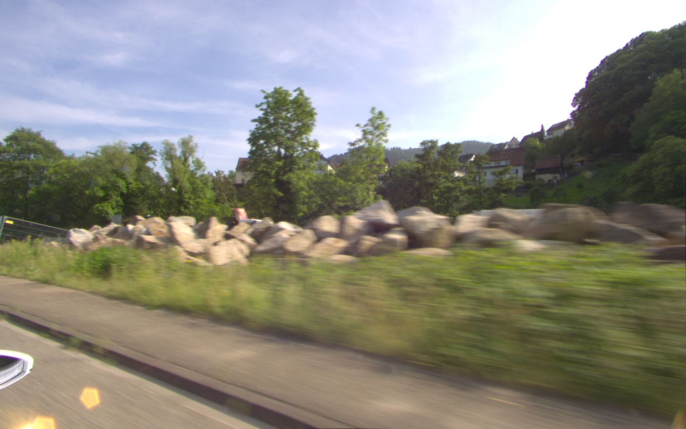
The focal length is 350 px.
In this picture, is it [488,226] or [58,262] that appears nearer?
[488,226]

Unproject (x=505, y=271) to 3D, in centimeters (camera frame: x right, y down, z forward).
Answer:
(197, 59, 426)

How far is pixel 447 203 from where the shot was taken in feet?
224

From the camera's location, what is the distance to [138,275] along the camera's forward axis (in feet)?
23.9

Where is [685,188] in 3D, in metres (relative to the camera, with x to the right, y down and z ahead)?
(49.20, -4.54, 50.45)

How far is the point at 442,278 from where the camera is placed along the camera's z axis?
4.44 metres

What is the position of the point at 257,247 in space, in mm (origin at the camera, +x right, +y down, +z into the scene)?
(-2737, 791, 11118)

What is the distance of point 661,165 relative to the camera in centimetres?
5094

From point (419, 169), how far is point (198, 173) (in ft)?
157

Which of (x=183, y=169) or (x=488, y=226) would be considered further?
(x=183, y=169)

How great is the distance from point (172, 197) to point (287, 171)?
16745 mm

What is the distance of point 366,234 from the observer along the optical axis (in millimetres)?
9575

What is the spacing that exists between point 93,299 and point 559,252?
26.3 ft

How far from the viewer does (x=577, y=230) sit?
6.32 m

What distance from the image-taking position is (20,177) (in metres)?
40.2

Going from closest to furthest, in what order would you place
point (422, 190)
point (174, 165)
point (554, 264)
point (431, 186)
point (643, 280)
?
1. point (643, 280)
2. point (554, 264)
3. point (174, 165)
4. point (422, 190)
5. point (431, 186)

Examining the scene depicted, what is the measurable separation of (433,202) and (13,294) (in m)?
58.6

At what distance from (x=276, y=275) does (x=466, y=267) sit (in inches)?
128

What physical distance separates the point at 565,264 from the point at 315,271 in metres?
3.79

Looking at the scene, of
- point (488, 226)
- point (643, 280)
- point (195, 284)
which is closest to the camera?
point (643, 280)

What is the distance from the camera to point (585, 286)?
379cm

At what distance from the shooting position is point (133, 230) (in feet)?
46.9
